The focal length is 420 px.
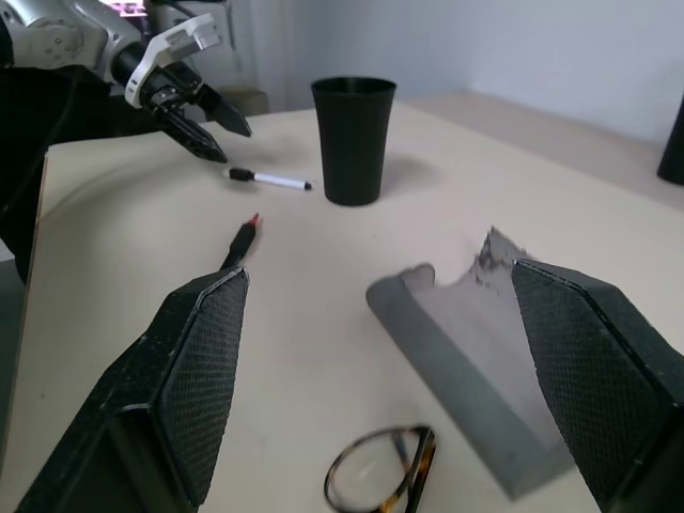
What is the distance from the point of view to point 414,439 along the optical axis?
21.6cm

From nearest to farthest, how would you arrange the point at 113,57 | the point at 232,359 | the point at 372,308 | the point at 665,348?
the point at 665,348 < the point at 232,359 < the point at 372,308 < the point at 113,57

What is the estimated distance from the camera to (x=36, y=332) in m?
0.285

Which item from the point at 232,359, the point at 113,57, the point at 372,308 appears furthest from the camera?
the point at 113,57

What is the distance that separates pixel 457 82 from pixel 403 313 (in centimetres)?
75.9

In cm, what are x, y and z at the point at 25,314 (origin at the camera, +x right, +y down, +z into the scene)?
(-22.7, 4.3, 30.2)

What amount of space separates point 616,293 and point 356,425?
0.581 ft

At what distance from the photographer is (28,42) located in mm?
365

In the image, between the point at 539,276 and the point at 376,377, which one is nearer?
the point at 539,276

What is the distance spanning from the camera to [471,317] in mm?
291

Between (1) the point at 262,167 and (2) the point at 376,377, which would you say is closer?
(2) the point at 376,377

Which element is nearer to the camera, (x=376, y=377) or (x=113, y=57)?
(x=376, y=377)

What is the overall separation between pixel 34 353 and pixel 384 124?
0.326 metres

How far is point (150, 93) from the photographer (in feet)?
1.372

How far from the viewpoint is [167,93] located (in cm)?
41.7

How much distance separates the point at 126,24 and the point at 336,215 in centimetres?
29.1

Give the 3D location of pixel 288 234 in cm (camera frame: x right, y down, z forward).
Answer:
(-4.7, -1.9, 38.6)

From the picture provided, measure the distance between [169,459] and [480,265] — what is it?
27.8 cm

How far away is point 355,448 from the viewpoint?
0.213 metres

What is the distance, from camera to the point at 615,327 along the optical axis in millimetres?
66

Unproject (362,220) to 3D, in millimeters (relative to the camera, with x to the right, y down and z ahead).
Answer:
(23, -33, 407)

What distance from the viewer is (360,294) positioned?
31.3 centimetres

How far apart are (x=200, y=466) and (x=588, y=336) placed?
0.223 ft
